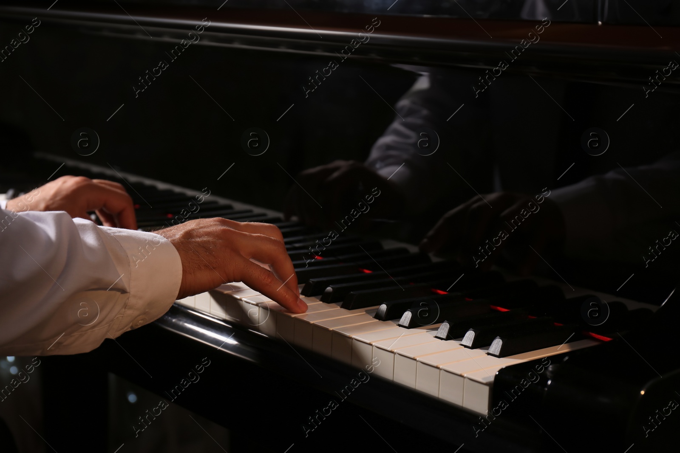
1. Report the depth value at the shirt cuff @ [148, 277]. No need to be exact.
It's 83 centimeters away.
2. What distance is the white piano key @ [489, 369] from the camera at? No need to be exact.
It's about 74 centimeters away.
